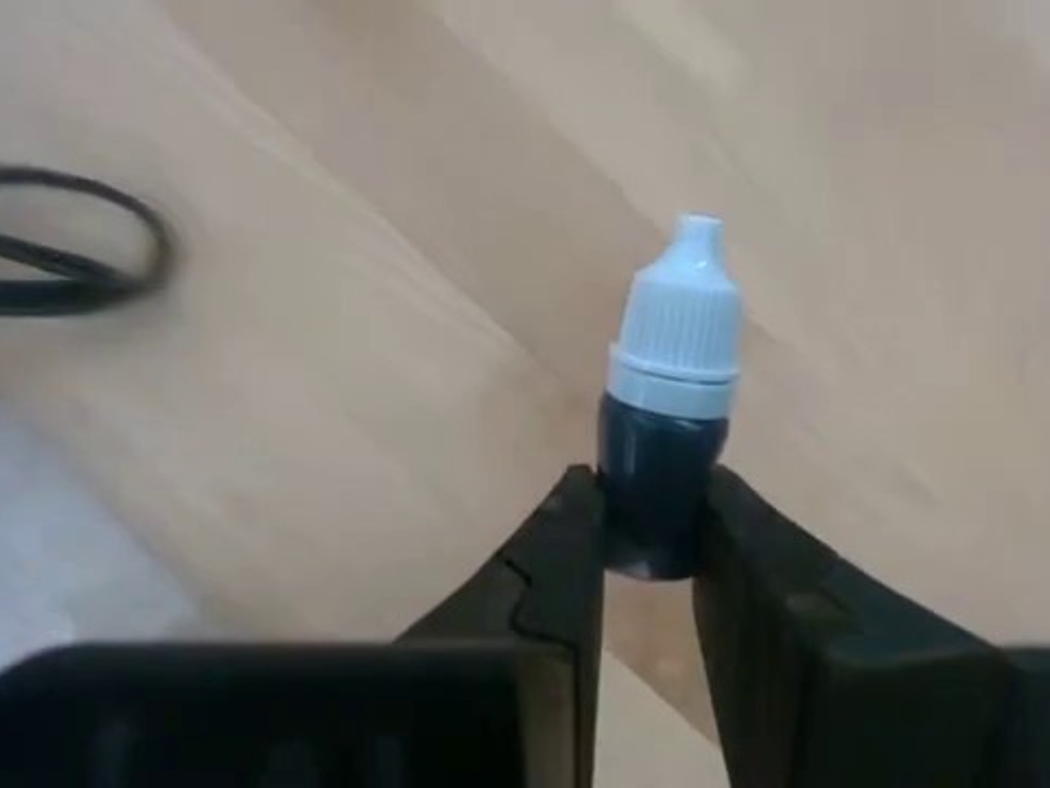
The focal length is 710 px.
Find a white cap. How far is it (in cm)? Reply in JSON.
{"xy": [674, 353], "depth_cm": 8.9}
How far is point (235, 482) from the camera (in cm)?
20.0
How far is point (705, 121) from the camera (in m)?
0.177
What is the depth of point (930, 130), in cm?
17.2
